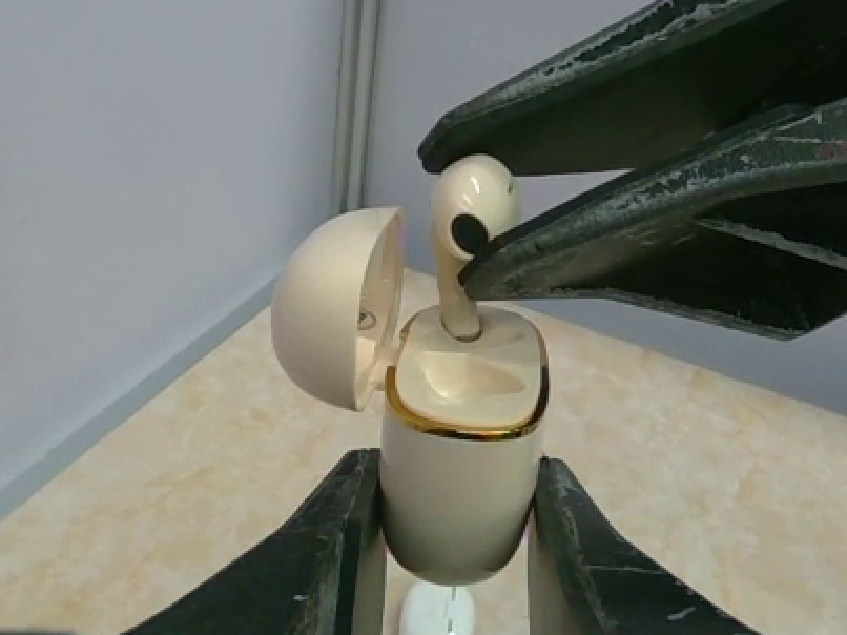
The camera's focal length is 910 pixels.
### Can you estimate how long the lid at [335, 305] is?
Roughly 3 cm.

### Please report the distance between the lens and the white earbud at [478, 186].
Roughly 14 cm.

